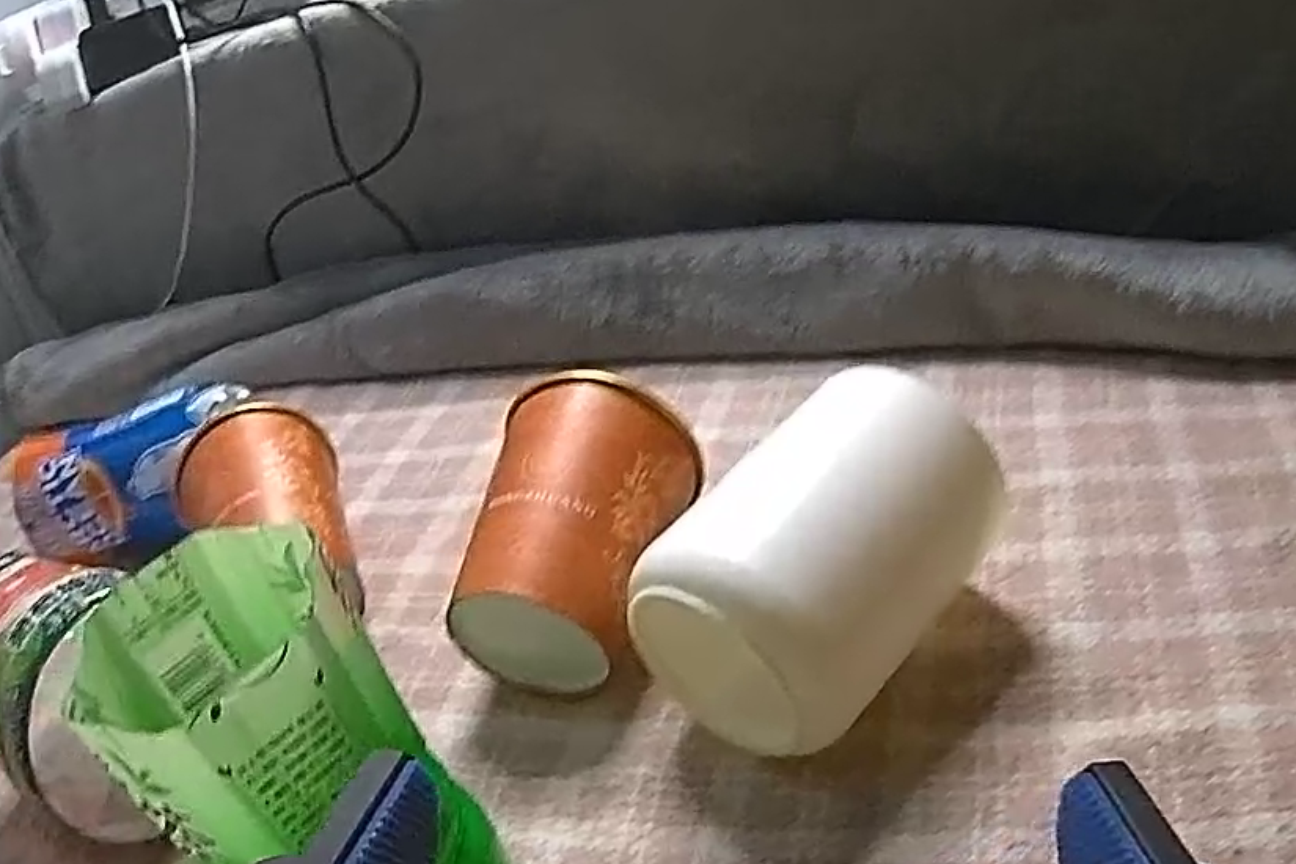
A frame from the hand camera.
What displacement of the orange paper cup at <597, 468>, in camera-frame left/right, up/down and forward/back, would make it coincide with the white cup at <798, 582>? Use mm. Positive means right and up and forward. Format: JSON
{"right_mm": 57, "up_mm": -30, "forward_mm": -62}
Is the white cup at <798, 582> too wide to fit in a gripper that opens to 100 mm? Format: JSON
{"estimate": false}
